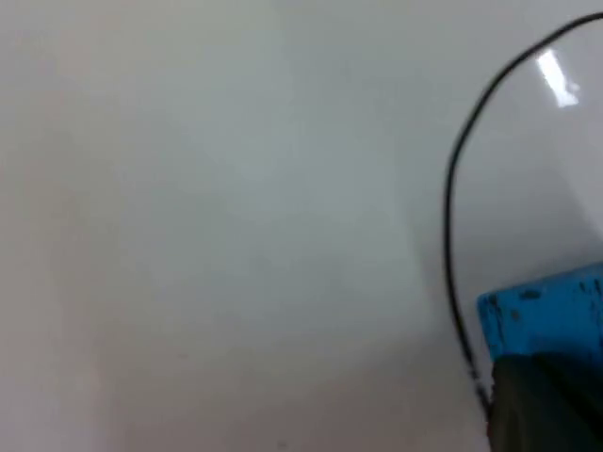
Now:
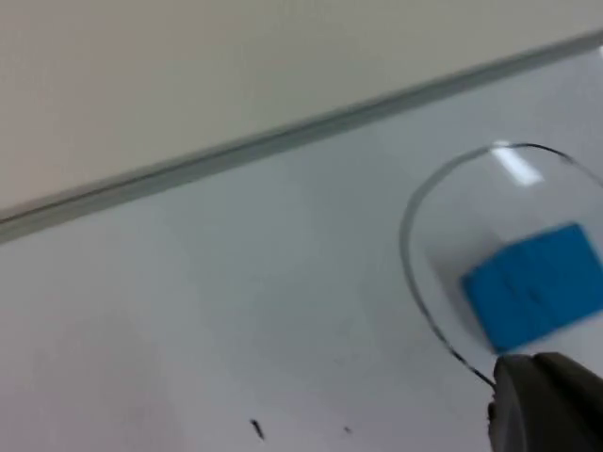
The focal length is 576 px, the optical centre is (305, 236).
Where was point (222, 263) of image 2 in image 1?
[28, 157]
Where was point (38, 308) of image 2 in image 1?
out of view
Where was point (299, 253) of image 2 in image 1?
[232, 171]
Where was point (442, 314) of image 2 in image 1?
hidden
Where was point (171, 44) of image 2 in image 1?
out of view
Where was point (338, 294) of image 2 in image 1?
[302, 283]
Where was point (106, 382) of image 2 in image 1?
out of view
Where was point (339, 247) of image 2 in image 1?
[331, 173]
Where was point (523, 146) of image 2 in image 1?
out of view
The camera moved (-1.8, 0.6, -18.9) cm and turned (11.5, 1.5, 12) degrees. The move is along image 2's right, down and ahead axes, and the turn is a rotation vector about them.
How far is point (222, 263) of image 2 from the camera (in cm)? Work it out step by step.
In image 1: (28, 157)
Lens distortion: small
With the camera's turn undone = (28, 157) rotated by (-11.5, -1.5, -12) degrees = (10, 334)
Parallax in x = 10 - 222 = -212 px
Pixels from centre = 10 - 305 = -295 px
Depth = (focal length · move right - pixels from centre · move ahead) / parallax = (576 · (-1.8) - (-295) · (-18.9)) / (-212) = (-1036.8 - 5575.5) / (-212) = -6612.3 / (-212) = 31.2 cm
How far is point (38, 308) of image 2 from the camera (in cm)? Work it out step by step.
In image 1: out of view, so can't triangulate
Estimated depth ≈ 27.6 cm
